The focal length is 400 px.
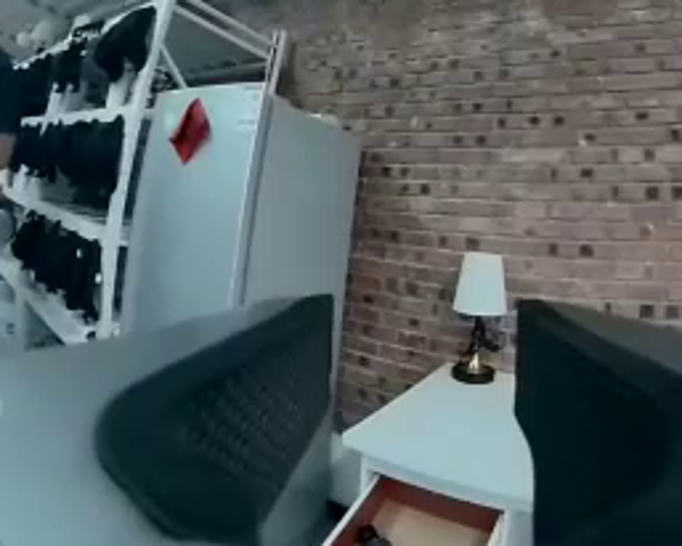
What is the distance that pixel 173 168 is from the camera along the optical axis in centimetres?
116.9

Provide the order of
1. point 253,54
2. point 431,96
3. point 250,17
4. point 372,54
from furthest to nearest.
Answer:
point 250,17, point 253,54, point 372,54, point 431,96

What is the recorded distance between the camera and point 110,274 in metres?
1.311

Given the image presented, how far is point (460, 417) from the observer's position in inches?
38.78

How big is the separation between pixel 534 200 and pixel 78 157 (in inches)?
61.27

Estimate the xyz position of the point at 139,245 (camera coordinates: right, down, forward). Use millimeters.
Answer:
(-636, -55, 1285)

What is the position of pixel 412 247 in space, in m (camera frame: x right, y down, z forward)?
(0.243, -0.080, 1.404)

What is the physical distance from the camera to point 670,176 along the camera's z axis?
905 mm

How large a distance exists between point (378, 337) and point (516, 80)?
1021 mm

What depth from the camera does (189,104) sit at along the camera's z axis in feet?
3.612

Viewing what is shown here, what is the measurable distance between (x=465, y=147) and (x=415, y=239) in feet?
1.198

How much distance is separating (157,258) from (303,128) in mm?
582

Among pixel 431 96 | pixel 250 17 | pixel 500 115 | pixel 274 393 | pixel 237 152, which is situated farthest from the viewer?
pixel 250 17

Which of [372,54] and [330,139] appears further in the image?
[372,54]

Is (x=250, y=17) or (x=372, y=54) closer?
(x=372, y=54)

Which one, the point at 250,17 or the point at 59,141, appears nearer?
the point at 59,141

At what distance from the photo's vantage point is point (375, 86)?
143.7 centimetres

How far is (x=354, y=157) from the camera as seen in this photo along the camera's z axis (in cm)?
139.5

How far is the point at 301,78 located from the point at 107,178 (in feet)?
2.980

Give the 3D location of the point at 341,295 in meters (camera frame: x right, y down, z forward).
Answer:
(-0.001, 0.079, 1.486)

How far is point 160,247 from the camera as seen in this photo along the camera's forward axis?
3.977ft

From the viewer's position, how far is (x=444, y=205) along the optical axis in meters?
1.320

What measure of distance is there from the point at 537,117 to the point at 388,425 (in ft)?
3.173
